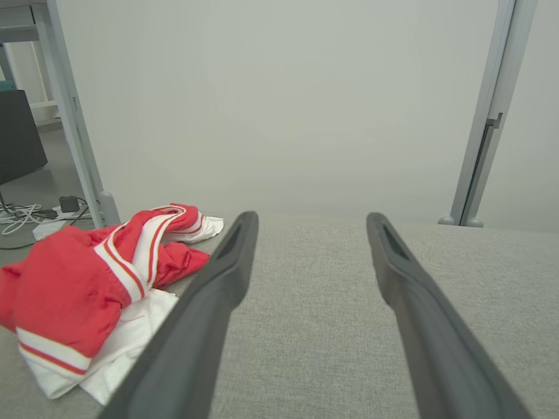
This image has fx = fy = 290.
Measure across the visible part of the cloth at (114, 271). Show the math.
Physical span: about 21.2 cm
Edge pixels: (18, 342), (197, 210)
Apparent span = sqrt((197 - 18)^2 + (342 - 210)^2) = 222 px
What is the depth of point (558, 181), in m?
0.654
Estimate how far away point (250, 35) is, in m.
0.603
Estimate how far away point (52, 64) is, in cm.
69.3
